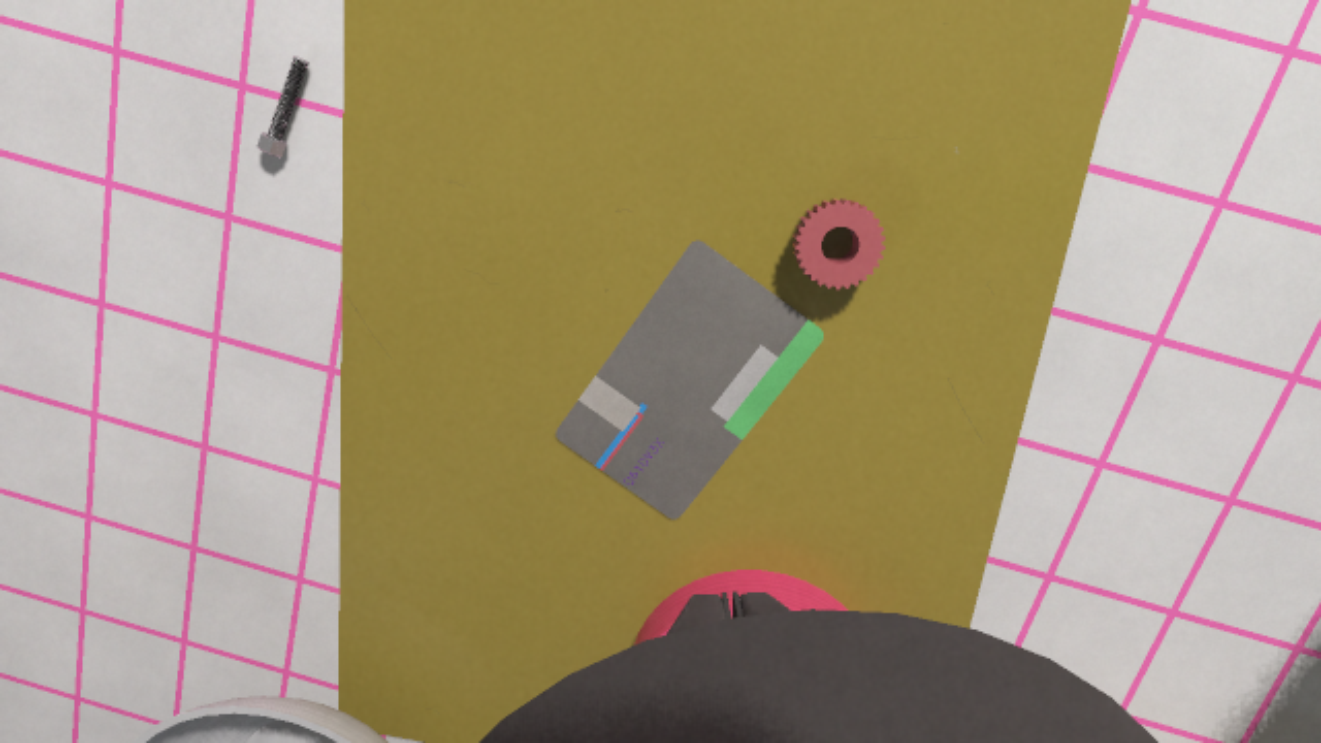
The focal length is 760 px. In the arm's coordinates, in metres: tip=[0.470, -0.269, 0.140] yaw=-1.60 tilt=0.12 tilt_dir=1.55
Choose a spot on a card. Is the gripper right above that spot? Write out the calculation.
Card: at (688, 380)
Where the gripper would land: (735, 359)
Gap right in the picture ≈ -0.016 m
Gap up in the picture ≈ -0.007 m
Picture right, in the arm's axes = (cos(yaw), sin(yaw)) = (cos(-1.60), sin(-1.60)) = (-0.029, -1.000)
Picture up, in the arm's axes = (-sin(yaw), cos(yaw)) = (1.000, -0.029)
Move = gap right · picture right + gap up · picture up = -0.016 · (-0.029, -1.000) + (-0.007) · (1.000, -0.029) = (-0.007, 0.016) m
Target = tip + move = (0.470, -0.269) + (-0.007, 0.016) = (0.463, -0.253) m
Length of the move = √((-0.007)² + 0.016²) = 0.017 m
Lined up (within 0.02 m)? 0.017 < 0.02, so yes
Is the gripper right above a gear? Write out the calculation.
Gear: at (859, 248)
Where the gripper would land: (735, 359)
Gap right in the picture ≈ 0.038 m
Gap up in the picture ≈ 0.037 m
Picture right, in the arm's axes = (cos(yaw), sin(yaw)) = (cos(-1.60), sin(-1.60)) = (-0.029, -1.000)
Picture up, in the arm's axes = (-sin(yaw), cos(yaw)) = (1.000, -0.029)
Move = gap right · picture right + gap up · picture up = 0.038 · (-0.029, -1.000) + 0.037 · (1.000, -0.029) = (0.036, -0.039) m
Target = tip + move = (0.470, -0.269) + (0.036, -0.039) = (0.506, -0.308) m
Length of the move = √(0.036² + (-0.039)²) = 0.053 m
Lined up (within 0.02 m)? 0.053 ≥ 0.02, so no
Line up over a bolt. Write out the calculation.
Bolt: at (283, 110)
Where the gripper would land: (735, 359)
Gap right in the picture ≈ -0.146 m
Gap up in the picture ≈ 0.085 m
Picture right, in the arm's axes = (cos(yaw), sin(yaw)) = (cos(-1.60), sin(-1.60)) = (-0.029, -1.000)
Picture up, in the arm's axes = (-sin(yaw), cos(yaw)) = (1.000, -0.029)
Move = gap right · picture right + gap up · picture up = -0.146 · (-0.029, -1.000) + 0.085 · (1.000, -0.029) = (0.089, 0.144) m
Target = tip + move = (0.470, -0.269) + (0.089, 0.144) = (0.559, -0.125) m
Length of the move = √(0.089² + 0.144²) = 0.169 m
Lined up before moving (within 0.02 m)? 0.169 ≥ 0.02, so no
